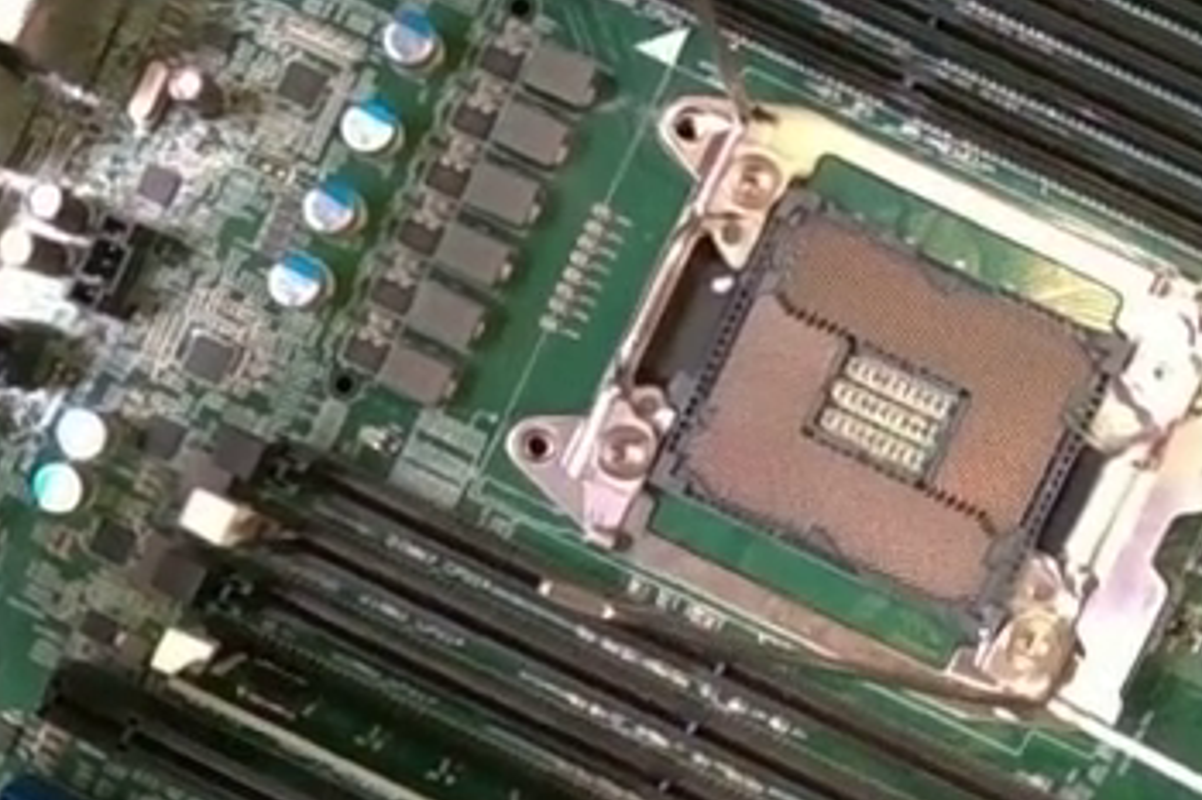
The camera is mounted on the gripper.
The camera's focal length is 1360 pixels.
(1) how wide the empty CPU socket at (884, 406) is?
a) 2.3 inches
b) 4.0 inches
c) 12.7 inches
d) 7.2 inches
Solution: a)
